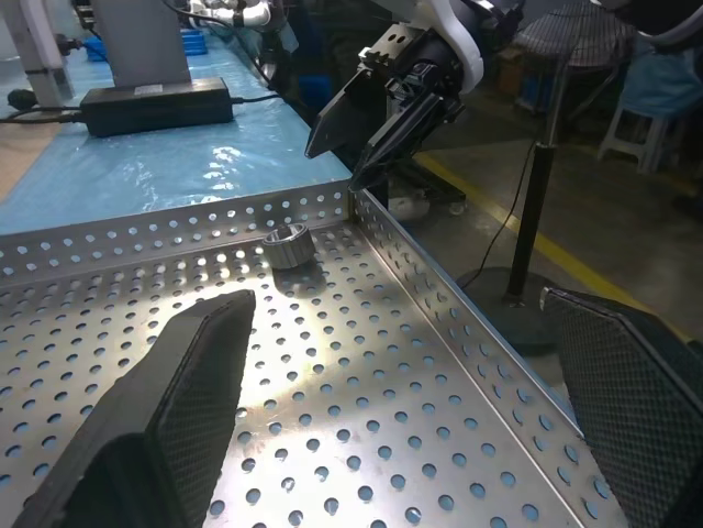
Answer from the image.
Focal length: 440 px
**Question:** Find the depth of the spot at column 22, row 438. Use a full sentence.
**Answer:** The spot at column 22, row 438 lies at roughly 20.4 centimetres from the camera.

**Question:** In this image, which is closer: the spot at column 214, row 318 or the spot at column 681, row 24? Use a full sentence.
**Answer:** For the spot at column 214, row 318 versus the spot at column 681, row 24, closer to the camera is the spot at column 214, row 318.

**Question:** Tell me how far into the scene the spot at column 203, row 304 sits, measured from the camera. Use a full sentence.
**Answer:** The depth of the spot at column 203, row 304 is 8.8 centimetres.

